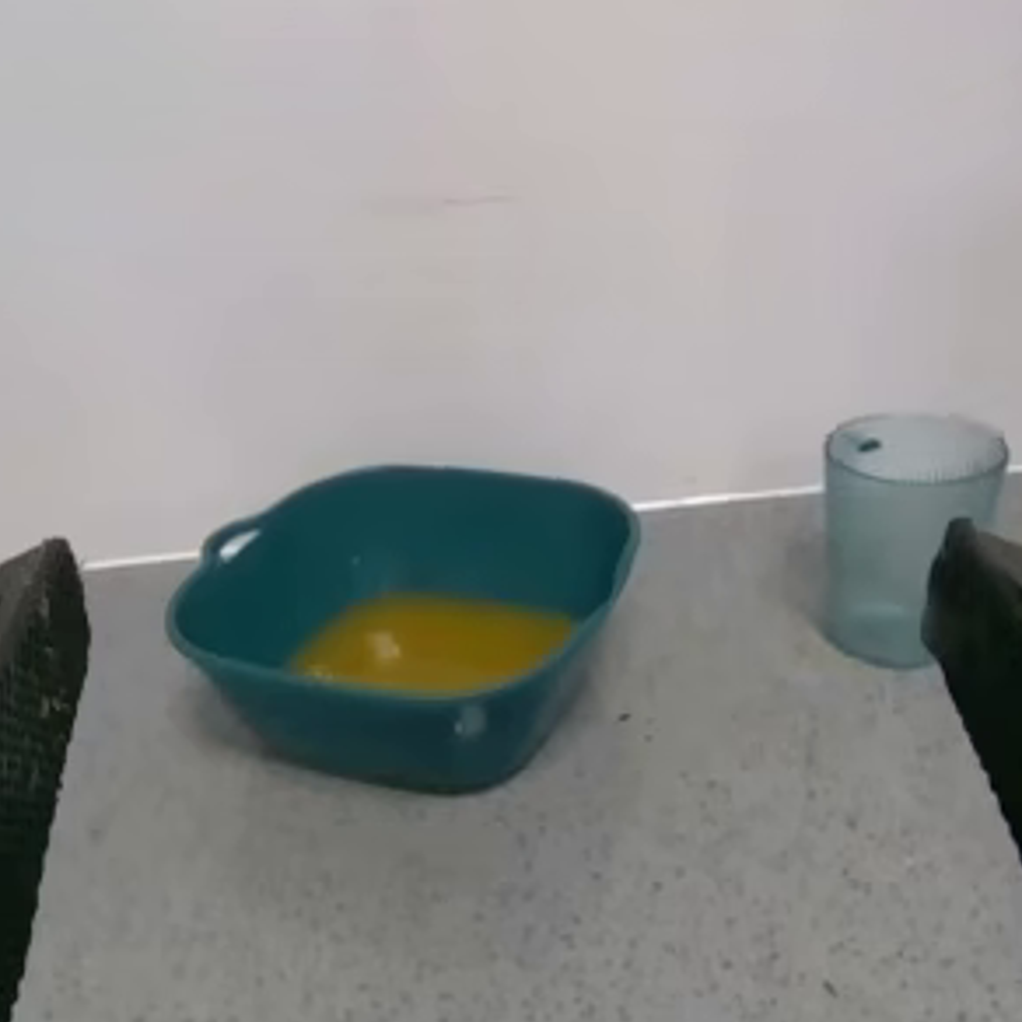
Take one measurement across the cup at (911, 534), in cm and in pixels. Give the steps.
Real size ≈ 12.9 cm
Endpoints: (904, 667), (918, 419)
Apparent size = √((918 − 904)² + (667 − 419)²) = 248 px
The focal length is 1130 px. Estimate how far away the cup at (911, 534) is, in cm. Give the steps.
Distance = focal length × real size ÷ apparent size = 1130 × 12.9 ÷ 248 = 58.8 cm
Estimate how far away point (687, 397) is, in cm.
73.1
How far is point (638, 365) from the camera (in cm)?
72.3
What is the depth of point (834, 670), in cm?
58.3
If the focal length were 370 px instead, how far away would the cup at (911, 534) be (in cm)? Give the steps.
Distance = focal length × real size ÷ apparent size = 370 × 12.9 ÷ 248 = 19.2 cm
